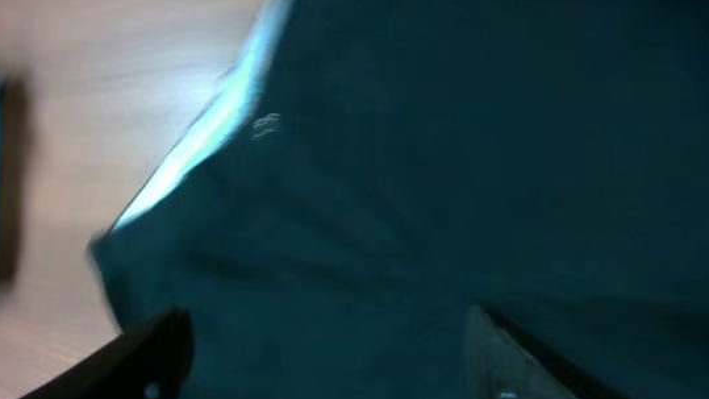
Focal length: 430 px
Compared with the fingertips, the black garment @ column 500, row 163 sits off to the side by 11.7 centimeters to the right.
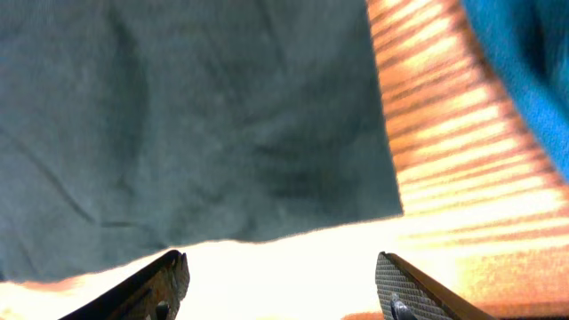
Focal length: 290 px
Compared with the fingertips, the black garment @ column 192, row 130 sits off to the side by 3.8 centimeters to the left.
